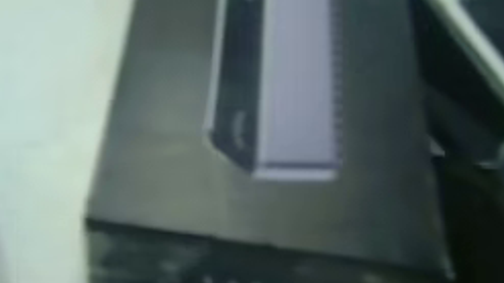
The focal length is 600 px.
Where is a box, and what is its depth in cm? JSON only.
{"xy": [264, 188], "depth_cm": 9.0}
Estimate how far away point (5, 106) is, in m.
0.126
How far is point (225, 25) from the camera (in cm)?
10.9
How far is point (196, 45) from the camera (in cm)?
10.6
